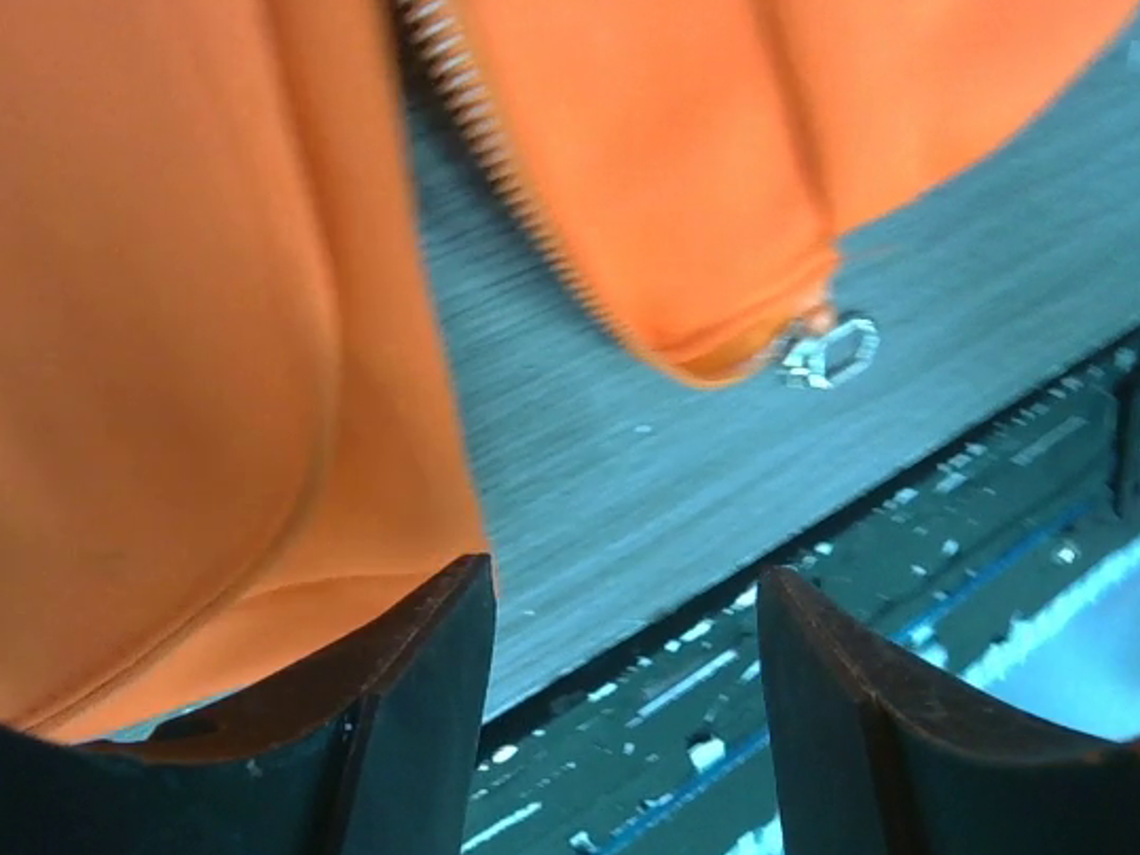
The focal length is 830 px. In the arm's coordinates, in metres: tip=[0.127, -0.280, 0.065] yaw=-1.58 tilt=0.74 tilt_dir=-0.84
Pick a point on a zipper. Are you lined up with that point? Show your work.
Zipper: pixel (438, 37)
Where the gripper would land if it went straight down: (503, 485)
Offset right in the picture ≈ -0.020 m
Offset up in the picture ≈ 0.087 m
Picture right, in the arm's axes = (cos(yaw), sin(yaw)) = (cos(-1.58), sin(-1.58)) = (-0.009, -1.000)
Picture up, in the arm's axes = (-sin(yaw), cos(yaw)) = (1.000, -0.009)
Move = offset right × picture right + offset up × picture up = -0.020 × (-0.009, -1.000) + 0.087 × (1.000, -0.009) = (0.087, 0.019) m
New position = tip + move = (0.127, -0.280) + (0.087, 0.019) = (0.214, -0.261) m
Length of the move = √(0.087² + 0.019²) = 0.089 m
Lined up (within 0.02 m)? 0.089 ≥ 0.02, so no
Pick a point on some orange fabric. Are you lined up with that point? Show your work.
Orange fabric: pixel (214, 475)
Where the gripper would land if it went straight down: (503, 485)
Offset right in the picture ≈ -0.059 m
Offset up in the picture ≈ 0.024 m
Picture right, in the arm's axes = (cos(yaw), sin(yaw)) = (cos(-1.58), sin(-1.58)) = (-0.009, -1.000)
Picture up, in the arm's axes = (-sin(yaw), cos(yaw)) = (1.000, -0.009)
Move = offset right × picture right + offset up × picture up = -0.059 × (-0.009, -1.000) + 0.024 × (1.000, -0.009) = (0.025, 0.059) m
New position = tip + move = (0.127, -0.280) + (0.025, 0.059) = (0.152, -0.221) m
Length of the move = √(0.025² + 0.059²) = 0.064 m
Lined up (within 0.02 m)? 0.064 ≥ 0.02, so no
